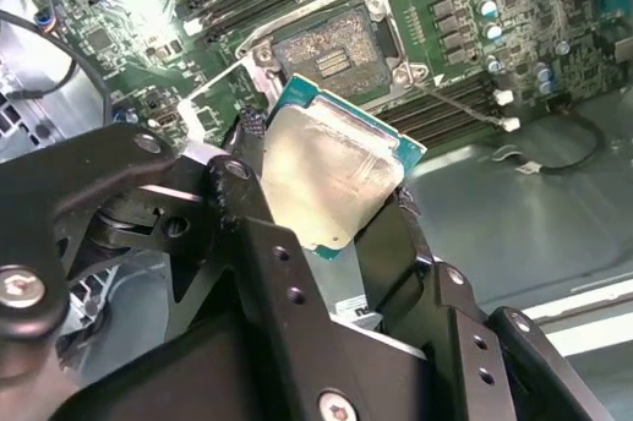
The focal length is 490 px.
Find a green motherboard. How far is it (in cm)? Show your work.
Pixel: (386, 7)
Edge pixels: (60, 29), (618, 29)
Span in the image = 618 - 60 = 558 px
Real span ≈ 32.2 cm
Depth = focal length · real span / span in the image = 490 · 32.2 / 558 = 28.3 cm
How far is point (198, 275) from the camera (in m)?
0.100
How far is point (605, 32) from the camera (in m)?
0.274
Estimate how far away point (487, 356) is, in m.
0.090
